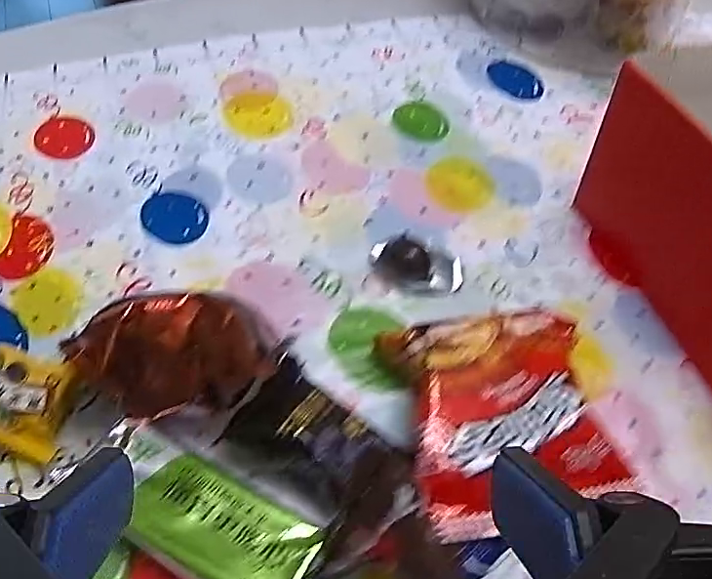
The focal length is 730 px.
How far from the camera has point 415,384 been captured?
32.5 cm

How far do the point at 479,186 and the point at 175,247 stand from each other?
0.617 ft

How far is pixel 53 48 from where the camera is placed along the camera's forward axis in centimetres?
51.8

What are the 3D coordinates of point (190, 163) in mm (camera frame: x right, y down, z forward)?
(-101, -77, 437)

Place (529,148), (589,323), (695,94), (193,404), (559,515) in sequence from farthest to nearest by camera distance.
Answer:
1. (529,148)
2. (695,94)
3. (589,323)
4. (193,404)
5. (559,515)

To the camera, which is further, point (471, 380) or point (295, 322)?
point (295, 322)

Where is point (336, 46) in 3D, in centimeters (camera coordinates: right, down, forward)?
(-1.3, -18.6, 54.1)

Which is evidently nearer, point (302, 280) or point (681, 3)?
point (302, 280)

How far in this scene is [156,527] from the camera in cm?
26.8

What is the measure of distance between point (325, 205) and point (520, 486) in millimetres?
313

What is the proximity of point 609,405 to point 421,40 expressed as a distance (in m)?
0.340

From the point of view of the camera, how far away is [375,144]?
463 millimetres

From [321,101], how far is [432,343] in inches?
9.20

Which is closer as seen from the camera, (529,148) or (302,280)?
(302,280)

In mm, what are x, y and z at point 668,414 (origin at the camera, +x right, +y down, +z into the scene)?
(160, 63, 346)

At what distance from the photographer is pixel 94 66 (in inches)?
19.77

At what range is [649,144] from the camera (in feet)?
1.193

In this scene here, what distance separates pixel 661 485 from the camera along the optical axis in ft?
1.045

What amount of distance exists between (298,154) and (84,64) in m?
0.194

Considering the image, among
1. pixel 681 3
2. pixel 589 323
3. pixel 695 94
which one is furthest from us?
pixel 681 3

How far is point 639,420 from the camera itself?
0.341m

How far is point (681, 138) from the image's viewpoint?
34.0 centimetres

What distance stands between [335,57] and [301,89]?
51mm
